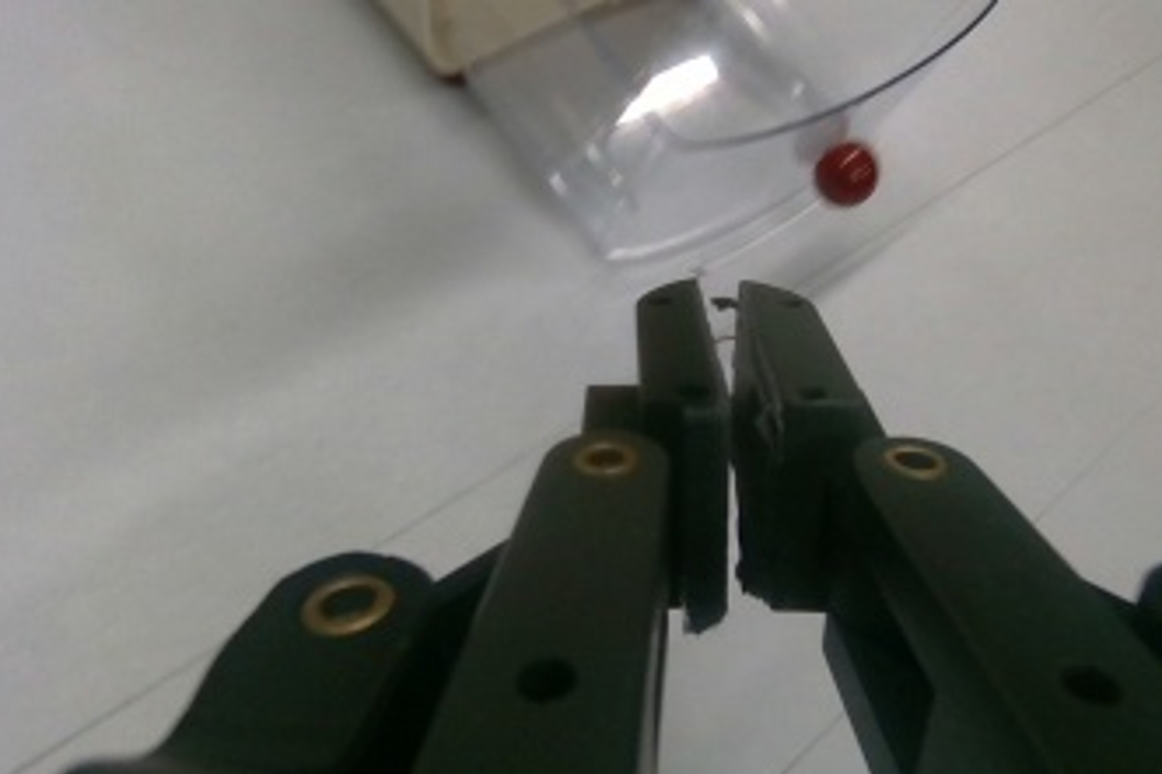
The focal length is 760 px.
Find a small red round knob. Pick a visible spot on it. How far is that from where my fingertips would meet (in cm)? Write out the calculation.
Where the fingertips would meet: pixel (698, 387), depth ≈ 10.8 cm
Small red round knob: pixel (848, 166), depth ≈ 19.3 cm
Forward = object depth − fingertip depth = 19.3 − 10.8 = 8.5 cm
Right of the fingertips ≈ 4.2 cm
Down from the fingertips ≈ -6.0 cm
Total distance = √(forward² + right² + down²) = √(8.5² + 4.2² + (-6.0)²) = 11.2 cm
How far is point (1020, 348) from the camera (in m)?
0.23
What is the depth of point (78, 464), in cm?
16.3
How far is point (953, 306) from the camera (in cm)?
23.0
